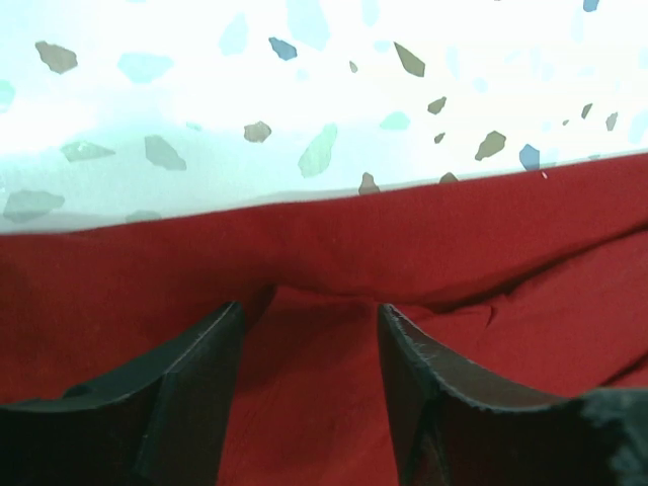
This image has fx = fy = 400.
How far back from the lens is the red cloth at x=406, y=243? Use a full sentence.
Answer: The distance between the camera and the red cloth at x=406, y=243 comes out to 6.7 inches.
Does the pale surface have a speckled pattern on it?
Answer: Yes, the pale surface is covered with scattered speckles.
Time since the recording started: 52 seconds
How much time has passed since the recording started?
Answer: 52 seconds have passed since the recording started.
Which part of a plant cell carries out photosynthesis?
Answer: The chloroplast
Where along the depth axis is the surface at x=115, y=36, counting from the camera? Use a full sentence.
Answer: Along the camera's viewing axis, the surface at x=115, y=36 is 5.0 inches out.
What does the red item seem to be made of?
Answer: It seems to be made of fabric.
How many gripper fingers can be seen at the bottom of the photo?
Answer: Two gripper fingers can be seen.
